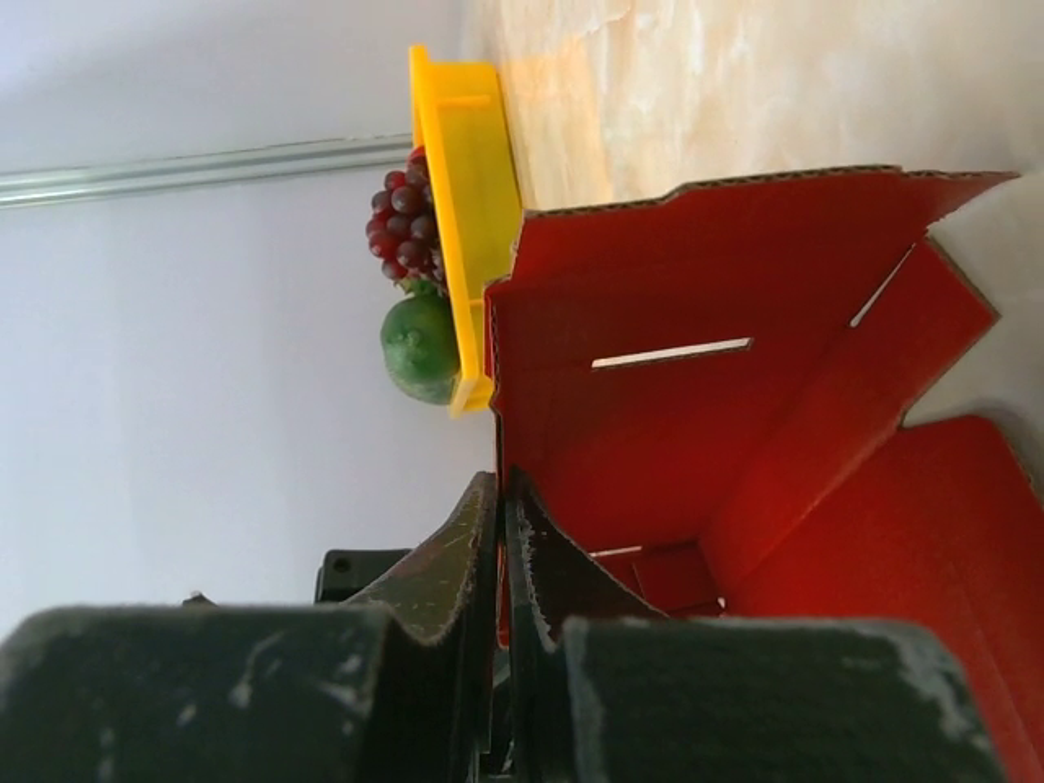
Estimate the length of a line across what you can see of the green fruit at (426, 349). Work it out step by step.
Physical size: about 5.1 cm
Opposite edges: (385, 357), (456, 345)
Size in the image = sqrt((456 - 385)^2 + (357 - 345)^2) = 72 px
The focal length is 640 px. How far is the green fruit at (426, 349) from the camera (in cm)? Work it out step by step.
Distance = focal length * physical size / size in the image = 640 * 5.1 / 72 = 45.3 cm
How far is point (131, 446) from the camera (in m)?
0.757
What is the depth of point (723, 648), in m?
0.032
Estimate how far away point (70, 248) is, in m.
0.763
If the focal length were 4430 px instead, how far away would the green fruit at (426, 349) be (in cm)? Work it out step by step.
Distance = focal length * physical size / size in the image = 4430 * 5.1 / 72 = 313.8 cm
